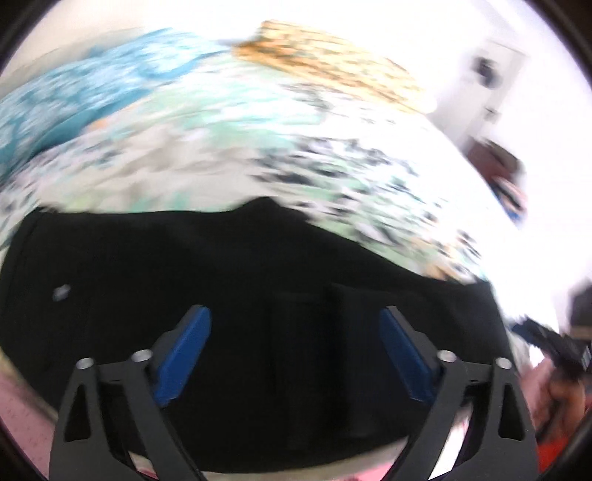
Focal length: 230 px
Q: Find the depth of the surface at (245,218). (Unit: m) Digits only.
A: 0.224
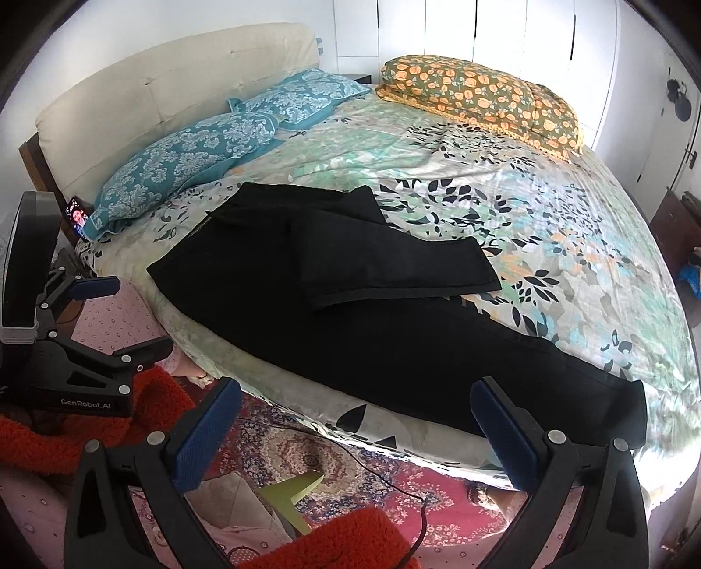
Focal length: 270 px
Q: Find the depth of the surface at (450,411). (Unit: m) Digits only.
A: 0.291
